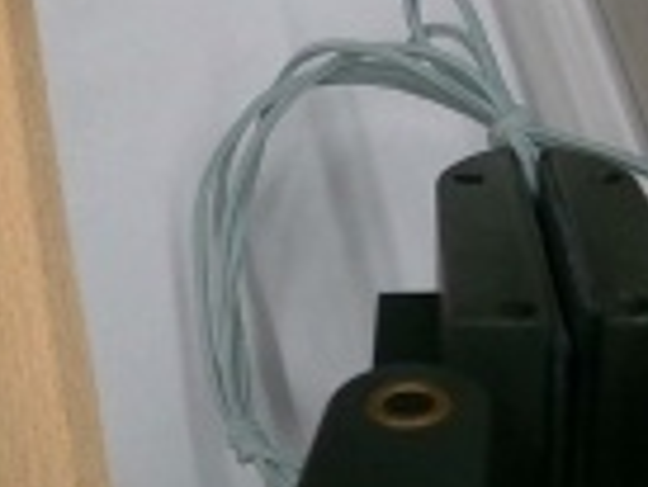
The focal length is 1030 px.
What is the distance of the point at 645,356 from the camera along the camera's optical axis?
0.071 m

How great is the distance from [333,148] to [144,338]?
0.038 metres

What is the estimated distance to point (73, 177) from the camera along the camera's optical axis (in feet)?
0.510

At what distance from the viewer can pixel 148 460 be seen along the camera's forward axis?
144 millimetres

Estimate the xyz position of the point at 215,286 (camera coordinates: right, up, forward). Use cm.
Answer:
(-1.5, -0.6, 14.6)

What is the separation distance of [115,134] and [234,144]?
19 mm

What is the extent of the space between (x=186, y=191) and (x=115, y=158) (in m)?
0.012

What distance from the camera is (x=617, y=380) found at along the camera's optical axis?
0.235 ft

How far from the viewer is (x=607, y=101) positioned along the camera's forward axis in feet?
0.492

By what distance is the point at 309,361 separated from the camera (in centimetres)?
14.5

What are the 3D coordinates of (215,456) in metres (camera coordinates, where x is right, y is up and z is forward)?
(-0.014, -0.028, 0.143)

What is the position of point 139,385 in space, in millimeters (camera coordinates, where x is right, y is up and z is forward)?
(-25, -19, 147)

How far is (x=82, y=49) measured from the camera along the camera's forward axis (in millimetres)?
161

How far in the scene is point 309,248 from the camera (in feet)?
0.488

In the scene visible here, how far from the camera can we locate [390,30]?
15.6 cm
